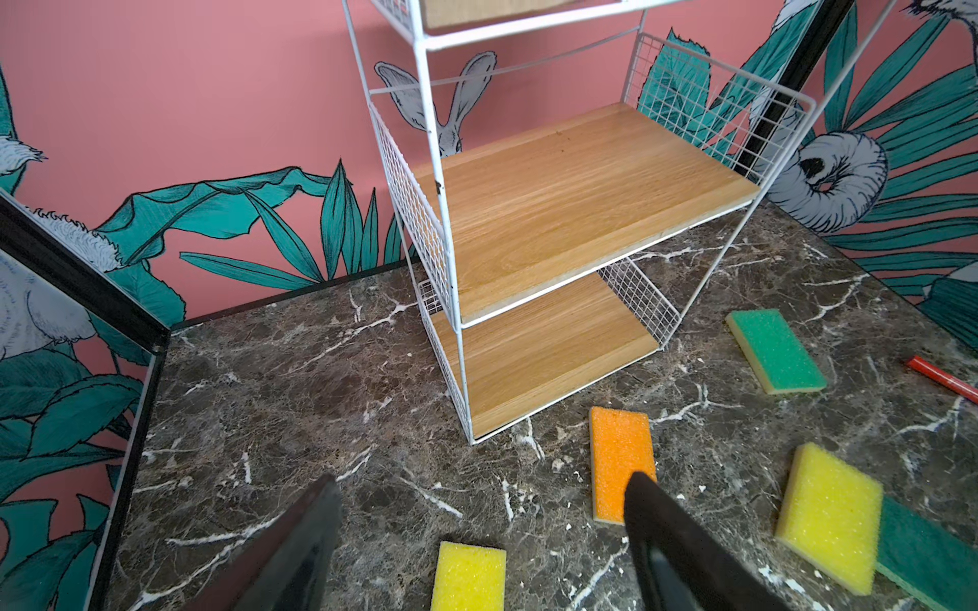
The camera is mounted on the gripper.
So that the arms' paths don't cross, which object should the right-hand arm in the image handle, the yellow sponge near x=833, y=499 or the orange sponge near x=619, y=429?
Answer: the yellow sponge
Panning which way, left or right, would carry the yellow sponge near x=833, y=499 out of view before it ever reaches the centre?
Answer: left
